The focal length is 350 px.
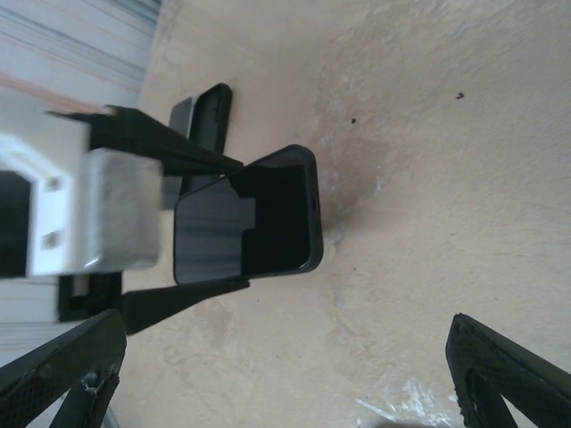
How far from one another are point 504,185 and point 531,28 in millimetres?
79

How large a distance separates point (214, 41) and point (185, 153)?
12.50 inches

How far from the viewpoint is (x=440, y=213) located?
0.189m

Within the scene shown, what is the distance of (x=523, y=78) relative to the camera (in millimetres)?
170

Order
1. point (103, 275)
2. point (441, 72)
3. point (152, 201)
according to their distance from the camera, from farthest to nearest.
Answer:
1. point (441, 72)
2. point (103, 275)
3. point (152, 201)

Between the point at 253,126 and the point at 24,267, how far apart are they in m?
0.228

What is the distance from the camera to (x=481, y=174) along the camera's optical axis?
17.7 centimetres

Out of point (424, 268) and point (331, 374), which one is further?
point (331, 374)

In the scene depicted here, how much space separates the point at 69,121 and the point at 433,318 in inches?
7.26

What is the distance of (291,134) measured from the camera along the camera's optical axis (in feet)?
0.973

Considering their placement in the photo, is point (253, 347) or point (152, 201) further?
point (253, 347)

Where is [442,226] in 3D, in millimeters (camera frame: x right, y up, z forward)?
(85, -8, 187)

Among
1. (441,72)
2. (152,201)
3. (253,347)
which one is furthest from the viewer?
(253,347)

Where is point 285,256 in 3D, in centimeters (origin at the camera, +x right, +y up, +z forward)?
(0.1, -2.5, 19.6)

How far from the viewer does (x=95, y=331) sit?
8.5 centimetres

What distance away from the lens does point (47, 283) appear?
2.136ft

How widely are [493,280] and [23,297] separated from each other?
74.5cm

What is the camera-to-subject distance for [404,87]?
0.220m

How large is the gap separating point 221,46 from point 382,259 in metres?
0.346

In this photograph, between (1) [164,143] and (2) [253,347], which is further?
(2) [253,347]

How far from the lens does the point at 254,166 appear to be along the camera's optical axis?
0.727 feet

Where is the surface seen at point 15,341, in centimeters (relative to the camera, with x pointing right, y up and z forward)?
(-48.4, -23.5, 63.1)

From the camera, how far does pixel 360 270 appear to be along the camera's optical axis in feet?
0.722
